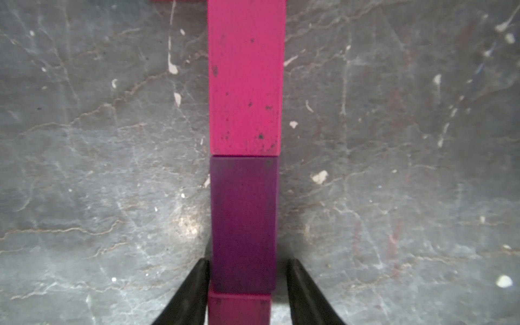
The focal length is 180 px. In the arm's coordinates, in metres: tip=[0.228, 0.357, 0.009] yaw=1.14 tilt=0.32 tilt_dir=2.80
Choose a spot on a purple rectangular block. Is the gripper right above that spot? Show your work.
Purple rectangular block: at (243, 225)
Spot straight below the gripper: (251, 266)
Gap right in the picture ~ -0.004 m
Gap up in the picture ~ 0.028 m
Picture right, in the arm's axes = (cos(yaw), sin(yaw)) = (cos(1.14), sin(1.14)) = (0.418, 0.909)
Picture up, in the arm's axes = (-sin(yaw), cos(yaw)) = (-0.909, 0.418)
Move = gap right * picture right + gap up * picture up = -0.004 * (0.418, 0.909) + 0.028 * (-0.909, 0.418) = (-0.027, 0.008) m
Goal = tip + move = (0.228, 0.357) + (-0.027, 0.008) = (0.201, 0.365) m
Length of the move = sqrt((-0.027)**2 + 0.008**2) = 0.028 m
Lined up (within 0.02 m)? 0.028 >= 0.02, so no
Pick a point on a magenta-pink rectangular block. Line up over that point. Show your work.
Magenta-pink rectangular block: at (244, 78)
Spot straight below the gripper: (251, 266)
Gap right in the picture ~ -0.003 m
Gap up in the picture ~ 0.083 m
Picture right, in the arm's axes = (cos(yaw), sin(yaw)) = (cos(1.14), sin(1.14)) = (0.418, 0.909)
Picture up, in the arm's axes = (-sin(yaw), cos(yaw)) = (-0.909, 0.418)
Move = gap right * picture right + gap up * picture up = -0.003 * (0.418, 0.909) + 0.083 * (-0.909, 0.418) = (-0.077, 0.032) m
Goal = tip + move = (0.228, 0.357) + (-0.077, 0.032) = (0.151, 0.389) m
Length of the move = sqrt((-0.077)**2 + 0.032**2) = 0.083 m
Lined up before moving (within 0.02 m)? 0.083 >= 0.02, so no
